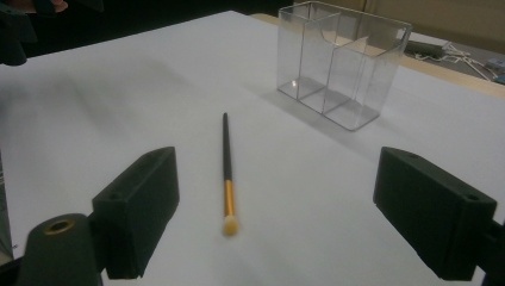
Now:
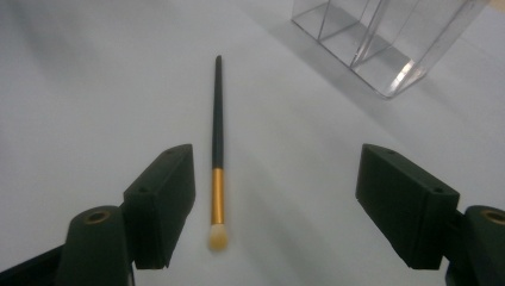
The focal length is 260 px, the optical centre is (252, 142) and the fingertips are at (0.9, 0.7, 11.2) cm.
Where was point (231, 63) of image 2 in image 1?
[234, 117]
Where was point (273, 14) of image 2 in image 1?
[263, 86]
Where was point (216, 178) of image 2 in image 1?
[227, 186]
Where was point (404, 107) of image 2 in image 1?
[366, 137]
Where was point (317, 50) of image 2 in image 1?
[297, 106]
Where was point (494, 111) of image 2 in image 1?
[438, 135]
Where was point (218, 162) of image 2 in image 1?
[228, 176]
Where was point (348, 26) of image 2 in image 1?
[318, 90]
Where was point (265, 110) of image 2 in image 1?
[262, 144]
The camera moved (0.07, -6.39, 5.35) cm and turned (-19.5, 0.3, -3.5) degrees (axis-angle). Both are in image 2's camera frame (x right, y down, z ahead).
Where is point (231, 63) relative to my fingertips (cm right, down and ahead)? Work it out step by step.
Same point in image 1: (234, 117)
Lens distortion: small
With the camera's turn undone = (234, 117) rotated by (19.5, -0.3, 3.5) degrees = (235, 20)
Parallax in y = 20 − 63 = -43 px
Pixels from centre = 20 − 142 = -122 px
Depth = (focal length × move down − pixels from centre × move ahead) / parallax = (260 × (-6.39) − (-122) × 5.35) / (-43) = (-1661.4 − (-652.7)) / (-43) = -1008.7 / (-43) = 23.5 cm
Right of the camera = (x − centre x) × depth / focal length = (231 − 252) × 23.5 / 260 = -1.9 cm
Down from the camera = (y − centre y) × depth / focal length = (63 − 142) × 23.5 / 260 = -7.1 cm
Offset = (right, down, depth) − fingertips = (-1.9, -7.1, 23.5) − (0.9, 0.7, 11.2) = (-2.8, -7.8, 12.3) cm
If I closed now, would that point be between the fingertips? no
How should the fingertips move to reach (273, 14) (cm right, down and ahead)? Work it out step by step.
Same point in image 1: (263, 86)
Lens distortion: small
With the camera's turn undone = (263, 86) rotated by (19.5, -0.3, 3.5) degrees = (270, -17)
Parallax in y = -17 − 14 = -31 px
Pixels from centre = -17 − 142 = -159 px
Depth = (focal length × move down − pixels from centre × move ahead) / parallax = (260 × (-6.39) − (-159) × 5.35) / (-31) = (-1661.4 − (-850.65)) / (-31) = -810.75 / (-31) = 26.2 cm
Right of the camera = (x − centre x) × depth / focal length = (273 − 252) × 26.2 / 260 = 2.1 cm
Down from the camera = (y − centre y) × depth / focal length = (14 − 142) × 26.2 / 260 = -12.9 cm
Offset = (right, down, depth) − fingertips = (2.1, -12.9, 26.2) − (0.9, 0.7, 11.2) = (1.2, -13.6, 15.0) cm
If I closed now, would that point be between the fingertips? no
